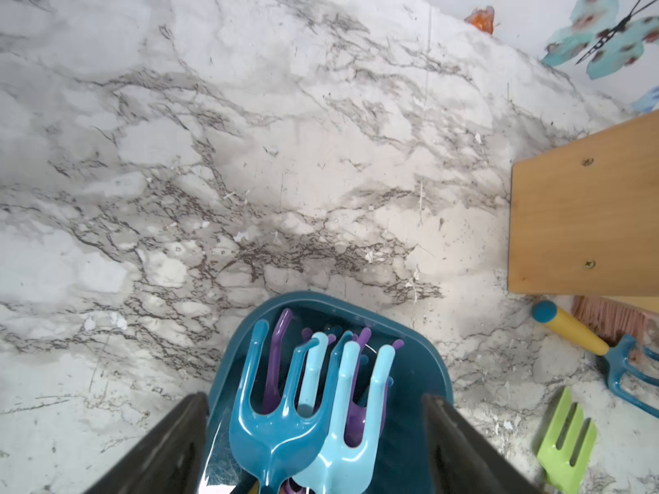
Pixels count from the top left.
**Given the spot at pixel (313, 407) and the spot at pixel (92, 206), return the one farther from the camera. Answer in a sentence.**
That's the spot at pixel (92, 206).

**Which has the lower depth value, the spot at pixel (617, 309) or the spot at pixel (429, 353)? Tell me briefly.**
The spot at pixel (429, 353), I think.

**What's the depth to the spot at pixel (617, 258)? Tell me briefly.**
25.2 cm, roughly.

**Is the spot at pixel (189, 81) nearer to the camera than the spot at pixel (251, 374), or the other way round? Tell me briefly.**
Looks like the spot at pixel (251, 374).

**distance from the spot at pixel (313, 407) to the spot at pixel (92, 206)? Tell me briefly.**
Roughly 20.8 cm.

